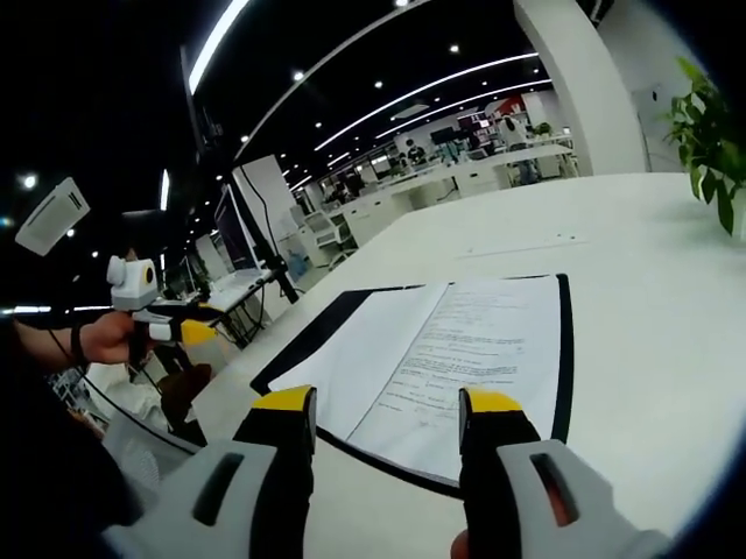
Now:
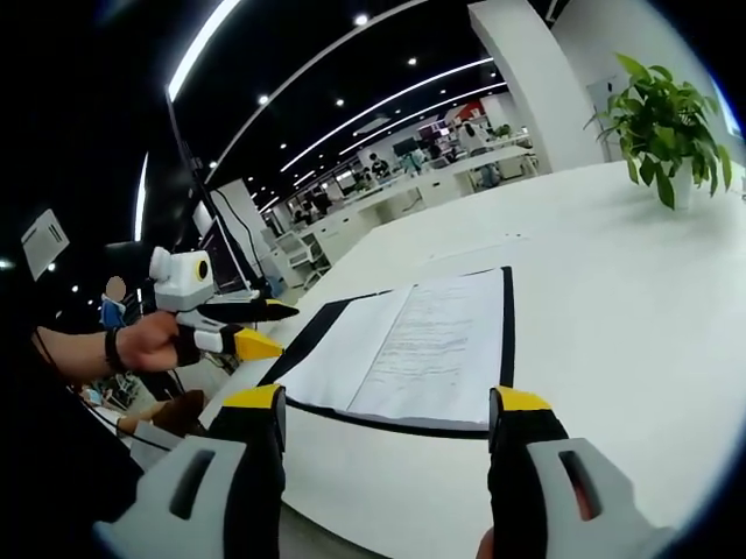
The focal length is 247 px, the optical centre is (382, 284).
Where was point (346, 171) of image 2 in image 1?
[382, 156]
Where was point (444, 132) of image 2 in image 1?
[484, 124]
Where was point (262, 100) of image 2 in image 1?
[298, 77]
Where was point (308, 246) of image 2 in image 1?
[336, 226]
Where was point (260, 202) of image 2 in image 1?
[292, 179]
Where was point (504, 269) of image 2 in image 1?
[559, 277]
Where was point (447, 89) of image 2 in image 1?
[488, 80]
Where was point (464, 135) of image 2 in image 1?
[504, 129]
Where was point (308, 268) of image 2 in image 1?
[335, 249]
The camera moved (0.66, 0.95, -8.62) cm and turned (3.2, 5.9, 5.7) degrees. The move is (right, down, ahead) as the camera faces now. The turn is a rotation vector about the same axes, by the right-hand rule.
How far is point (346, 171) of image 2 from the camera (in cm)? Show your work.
Match in image 1: (382, 156)
Lens distortion: too large to triangulate
Depth: about 562.5 cm
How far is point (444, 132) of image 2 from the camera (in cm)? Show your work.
Match in image 1: (484, 124)
Lens distortion: too large to triangulate
Depth: about 433.8 cm
